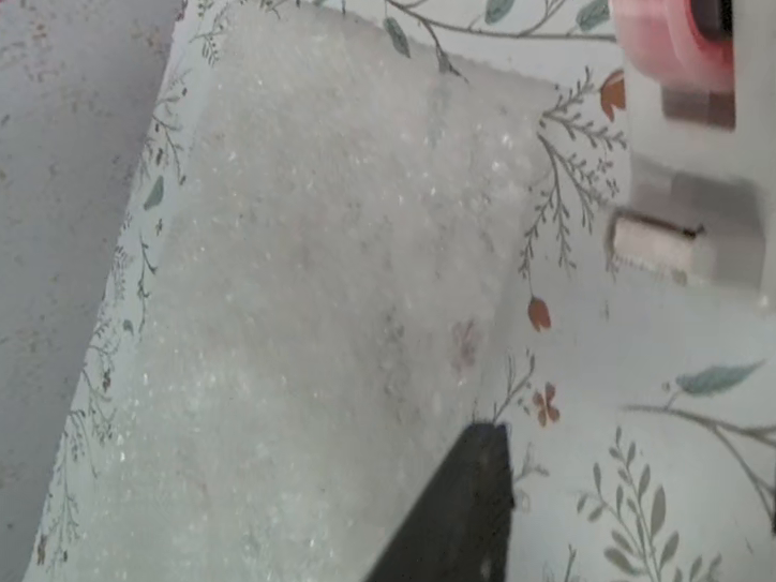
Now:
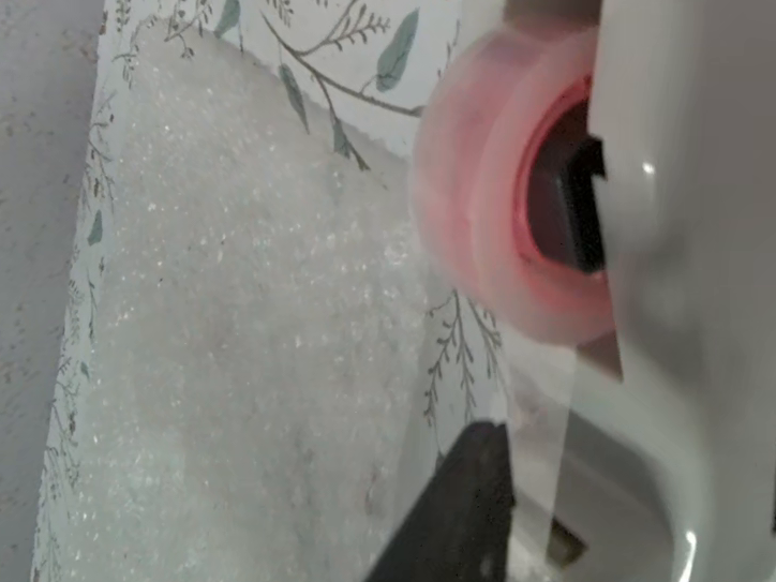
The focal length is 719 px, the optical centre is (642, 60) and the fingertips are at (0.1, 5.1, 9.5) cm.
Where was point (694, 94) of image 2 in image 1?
out of view
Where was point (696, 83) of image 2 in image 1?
out of view
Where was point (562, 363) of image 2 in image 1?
[681, 138]
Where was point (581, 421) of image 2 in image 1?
[692, 178]
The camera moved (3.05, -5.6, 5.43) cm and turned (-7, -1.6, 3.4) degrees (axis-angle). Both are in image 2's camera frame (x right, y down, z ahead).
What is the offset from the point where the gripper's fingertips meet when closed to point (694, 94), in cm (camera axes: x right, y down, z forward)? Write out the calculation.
Same point in image 1: out of view, so can't triangulate
Estimated depth ≈ 9.9 cm
Right of the camera = (x - centre x) × depth / focal length = (694 - 642) × 9.9 / 719 = 0.7 cm
Down from the camera = (y - centre y) × depth / focal length = (94 - 60) × 9.9 / 719 = 0.5 cm
From the fingertips = (right, down, depth) - fingertips = (0.7, 0.5, 9.9) - (0.1, 5.1, 9.5) = (0.6, -4.6, 0.4) cm
Between the fingers? no
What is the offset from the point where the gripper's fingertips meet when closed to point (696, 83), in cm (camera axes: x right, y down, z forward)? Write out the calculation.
Same point in image 1: out of view, so can't triangulate
Estimated depth ≈ 9.9 cm
Right of the camera = (x - centre x) × depth / focal length = (696 - 642) × 9.9 / 719 = 0.7 cm
Down from the camera = (y - centre y) × depth / focal length = (83 - 60) × 9.9 / 719 = 0.3 cm
From the fingertips = (right, down, depth) - fingertips = (0.7, 0.3, 9.9) - (0.1, 5.1, 9.5) = (0.6, -4.8, 0.4) cm
Between the fingers? no
